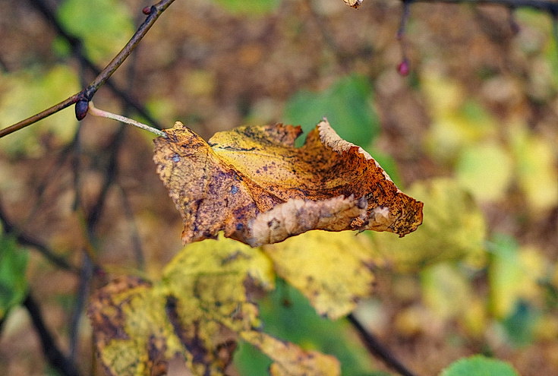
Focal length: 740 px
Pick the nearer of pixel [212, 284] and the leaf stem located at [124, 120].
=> the leaf stem located at [124, 120]
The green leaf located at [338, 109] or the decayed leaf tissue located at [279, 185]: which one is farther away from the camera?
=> the green leaf
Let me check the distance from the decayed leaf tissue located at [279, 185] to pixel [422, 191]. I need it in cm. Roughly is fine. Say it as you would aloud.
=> eleven centimetres
